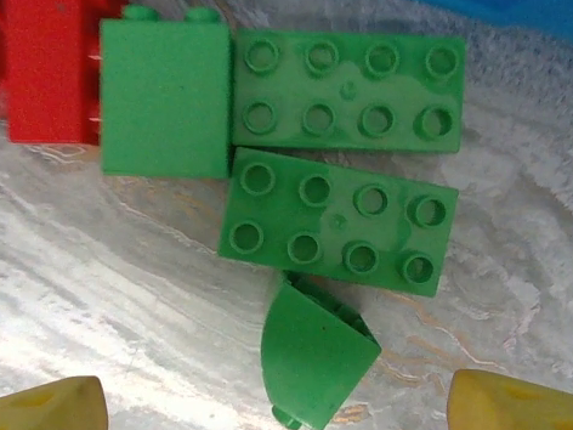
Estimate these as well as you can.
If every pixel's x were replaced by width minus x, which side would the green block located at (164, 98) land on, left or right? Right.
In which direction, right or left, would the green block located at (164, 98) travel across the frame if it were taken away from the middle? Left.
